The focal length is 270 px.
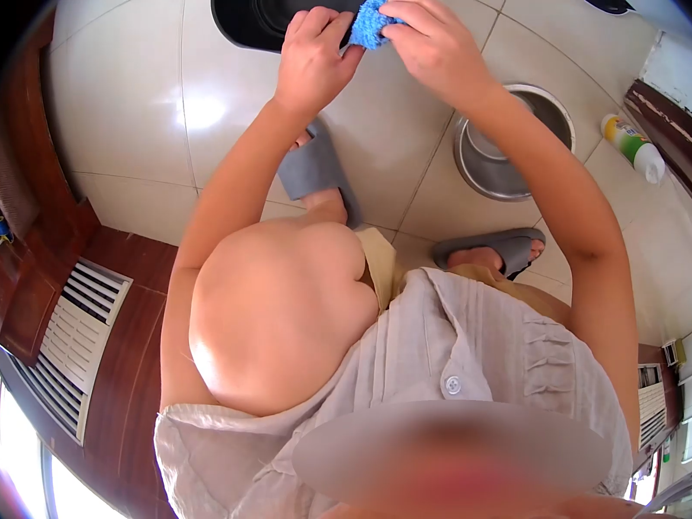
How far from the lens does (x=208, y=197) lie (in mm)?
247

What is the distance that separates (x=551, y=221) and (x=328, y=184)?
351mm

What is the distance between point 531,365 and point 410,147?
0.398 m

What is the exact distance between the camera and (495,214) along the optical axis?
50.6 centimetres

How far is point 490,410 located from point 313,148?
1.395 ft

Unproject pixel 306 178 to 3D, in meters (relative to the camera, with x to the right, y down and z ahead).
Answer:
(-0.068, -0.137, 0.435)

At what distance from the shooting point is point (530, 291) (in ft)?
0.986

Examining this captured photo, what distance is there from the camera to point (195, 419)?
12.3cm

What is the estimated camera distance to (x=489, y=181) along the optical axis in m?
0.367

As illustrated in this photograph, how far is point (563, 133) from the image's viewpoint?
260 millimetres

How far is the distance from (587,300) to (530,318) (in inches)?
3.20

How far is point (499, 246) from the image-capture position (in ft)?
1.651

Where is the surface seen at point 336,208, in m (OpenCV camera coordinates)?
(-0.016, -0.087, 0.451)

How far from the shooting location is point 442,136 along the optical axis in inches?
15.80

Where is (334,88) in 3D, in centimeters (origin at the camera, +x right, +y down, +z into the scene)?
(-1.6, -18.2, 24.1)

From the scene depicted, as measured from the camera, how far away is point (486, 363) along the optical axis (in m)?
0.187
